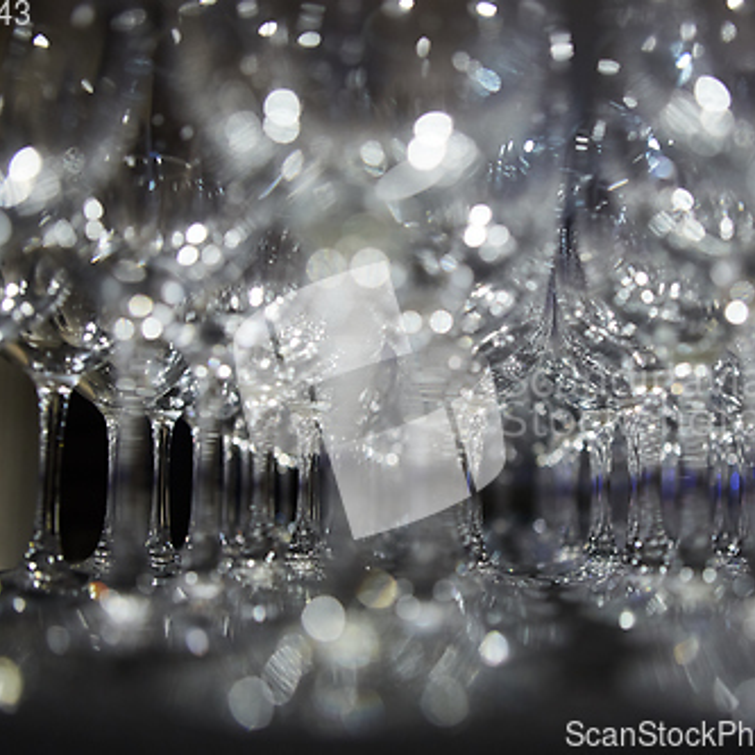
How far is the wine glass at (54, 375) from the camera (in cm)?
51.7
